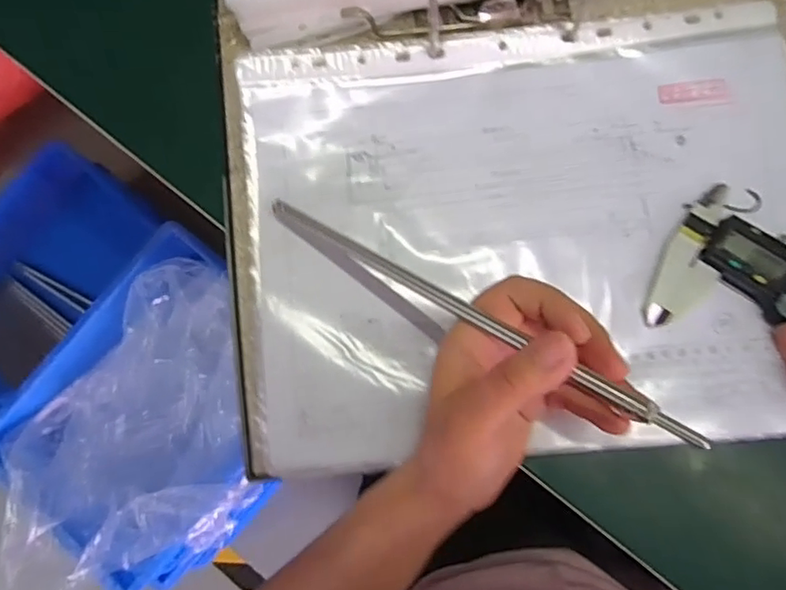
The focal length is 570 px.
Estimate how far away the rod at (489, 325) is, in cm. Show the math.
Opposite edges: (272, 206), (710, 446)
Real size: about 23.2 cm
Size in pixels = sqrt((710 - 272)^2 + (446 - 206)^2) = 499 px
Depth = focal length * real size / size in pixels = 570 * 23.2 / 499 = 26.5 cm
